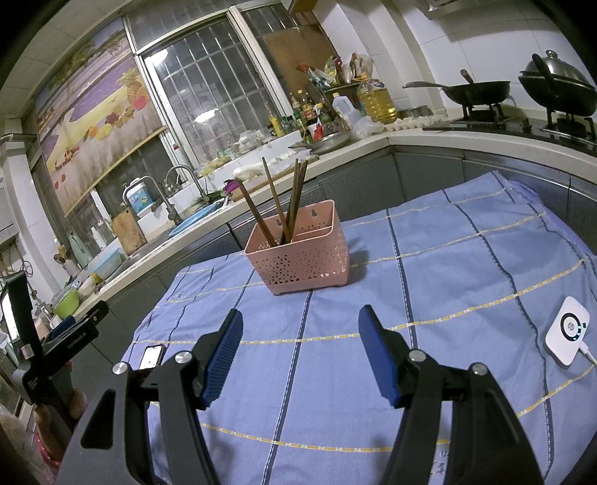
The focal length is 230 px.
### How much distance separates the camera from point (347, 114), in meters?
The depth of point (347, 114) is 1.022 m.

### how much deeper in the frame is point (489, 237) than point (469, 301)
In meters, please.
Relative to point (469, 301), point (489, 237) is further back by 0.058 m.

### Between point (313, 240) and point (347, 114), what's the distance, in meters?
Point (347, 114) lies at a distance from point (313, 240) of about 1.010 m.

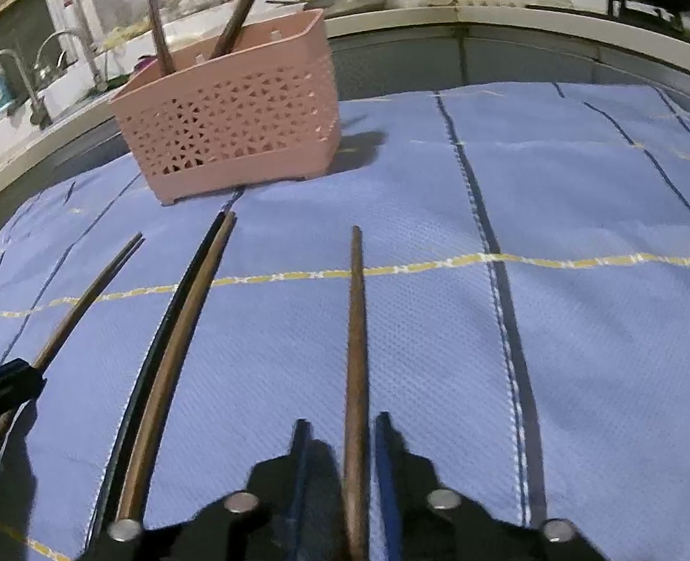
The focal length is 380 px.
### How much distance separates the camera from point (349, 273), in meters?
The depth of point (349, 273) is 0.183 m.

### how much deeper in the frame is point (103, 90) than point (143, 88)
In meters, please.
Relative to point (143, 88), point (103, 90) is further back by 0.603 m.

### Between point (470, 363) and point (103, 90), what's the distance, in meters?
Point (103, 90) lies at a distance from point (470, 363) of about 1.164 m.

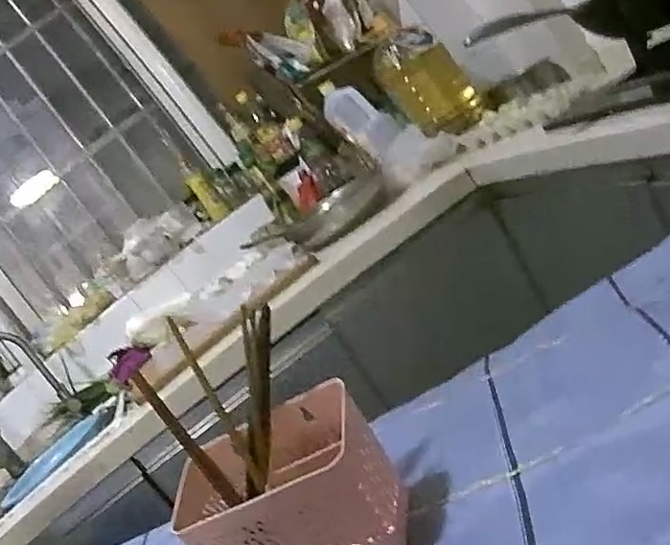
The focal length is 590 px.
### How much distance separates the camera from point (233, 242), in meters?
The depth of point (233, 242) is 1.427 m.

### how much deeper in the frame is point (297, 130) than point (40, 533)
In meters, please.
Relative to point (40, 533), point (297, 130) is further back by 0.547 m.

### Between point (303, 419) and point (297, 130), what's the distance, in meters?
Point (297, 130) lies at a distance from point (303, 419) of about 0.978 m.

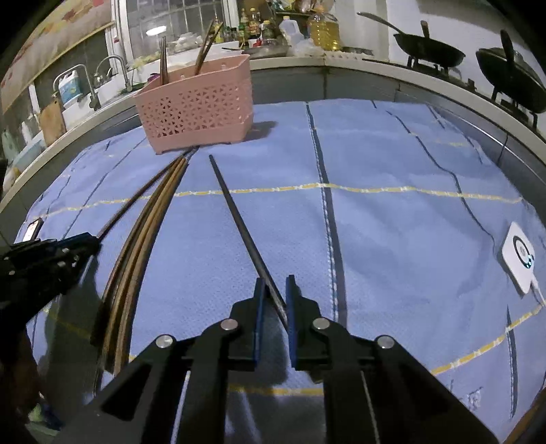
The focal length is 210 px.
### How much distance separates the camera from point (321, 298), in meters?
The depth of point (321, 298) is 0.119 m.

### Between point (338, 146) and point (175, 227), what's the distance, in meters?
Point (175, 227) lies at a distance from point (338, 146) of about 0.202 m.

